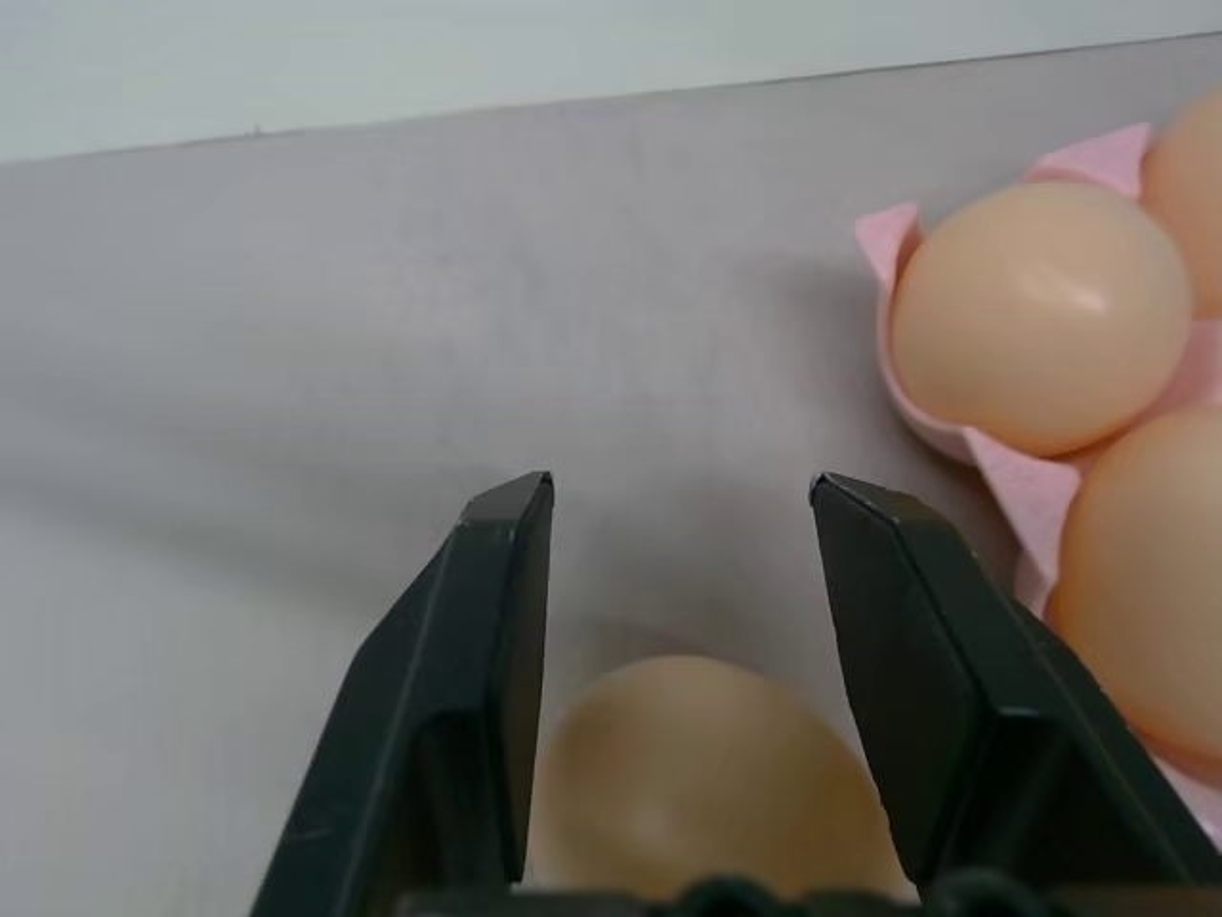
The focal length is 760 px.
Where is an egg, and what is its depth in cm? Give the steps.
Position in the image: (1041, 314)
Edges: (909, 260), (1177, 363)
Size in the image = √((1177 - 909)² + (363 - 260)²) = 287 px
True size ≈ 3.7 cm
Distance from the camera = focal length · true size / size in the image = 760 · 3.7 / 287 = 9.8 cm
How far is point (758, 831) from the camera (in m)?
0.084
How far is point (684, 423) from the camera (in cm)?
12.3
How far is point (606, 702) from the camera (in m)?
0.096
